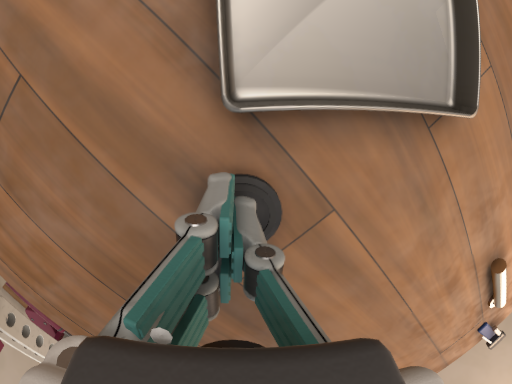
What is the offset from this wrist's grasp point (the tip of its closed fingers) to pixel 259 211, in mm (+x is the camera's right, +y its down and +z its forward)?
(14, -5, 34)

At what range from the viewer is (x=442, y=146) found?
0.161 meters

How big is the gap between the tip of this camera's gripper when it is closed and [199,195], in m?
0.042

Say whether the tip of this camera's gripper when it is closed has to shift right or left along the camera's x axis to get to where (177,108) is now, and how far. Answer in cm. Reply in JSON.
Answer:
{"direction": "left", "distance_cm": 3.2}

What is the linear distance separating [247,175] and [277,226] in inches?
1.55

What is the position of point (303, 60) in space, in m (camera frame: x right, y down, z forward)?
(0.026, -0.072, 0.131)

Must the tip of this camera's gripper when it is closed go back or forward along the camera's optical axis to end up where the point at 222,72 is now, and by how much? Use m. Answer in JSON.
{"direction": "back", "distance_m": 0.021}

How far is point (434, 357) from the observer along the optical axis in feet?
1.007

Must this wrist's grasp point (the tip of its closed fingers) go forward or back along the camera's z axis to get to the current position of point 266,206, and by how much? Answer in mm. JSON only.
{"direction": "forward", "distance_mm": 33}

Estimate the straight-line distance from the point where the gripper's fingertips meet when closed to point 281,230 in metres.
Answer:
0.056

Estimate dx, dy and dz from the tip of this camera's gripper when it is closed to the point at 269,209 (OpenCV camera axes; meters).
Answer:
(0.020, -0.006, 0.032)

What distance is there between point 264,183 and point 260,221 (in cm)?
2.6

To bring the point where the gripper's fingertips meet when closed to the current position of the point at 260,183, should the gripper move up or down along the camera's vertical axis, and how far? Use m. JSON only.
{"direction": "up", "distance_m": 0.022}

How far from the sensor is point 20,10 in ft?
0.323

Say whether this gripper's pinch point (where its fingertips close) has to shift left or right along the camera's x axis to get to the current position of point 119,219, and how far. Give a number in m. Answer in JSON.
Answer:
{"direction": "left", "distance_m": 0.082}

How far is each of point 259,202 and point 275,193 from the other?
0.037ft

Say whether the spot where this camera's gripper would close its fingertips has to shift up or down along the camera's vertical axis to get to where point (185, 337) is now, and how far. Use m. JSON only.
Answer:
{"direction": "down", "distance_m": 0.030}

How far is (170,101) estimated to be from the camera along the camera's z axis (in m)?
0.139

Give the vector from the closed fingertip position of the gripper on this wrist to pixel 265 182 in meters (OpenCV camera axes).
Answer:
(0.018, -0.022, 0.029)

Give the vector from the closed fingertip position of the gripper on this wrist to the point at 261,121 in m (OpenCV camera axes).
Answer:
(0.015, -0.057, 0.017)
